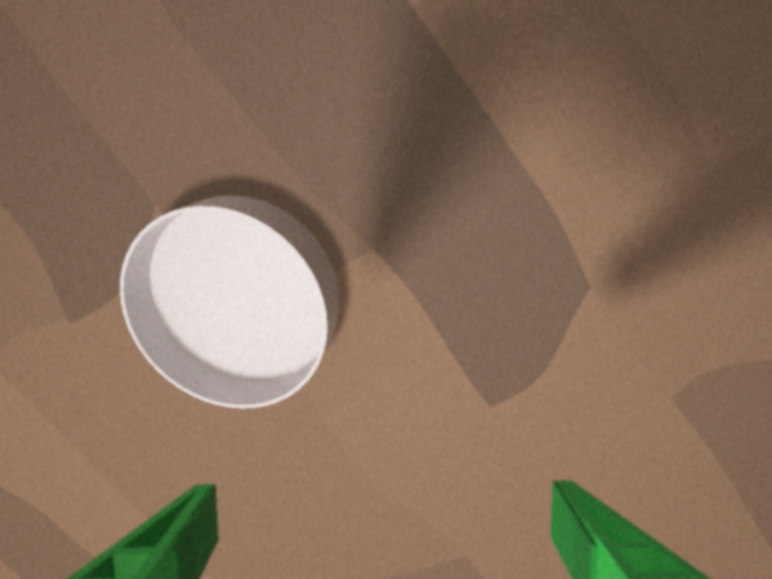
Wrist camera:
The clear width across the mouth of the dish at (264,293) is 7.3 cm.
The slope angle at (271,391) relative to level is 87 degrees.
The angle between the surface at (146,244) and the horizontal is 86 degrees.
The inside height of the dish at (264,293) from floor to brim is 1.6 cm.
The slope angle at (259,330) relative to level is 0 degrees.
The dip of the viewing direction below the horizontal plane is 66 degrees.
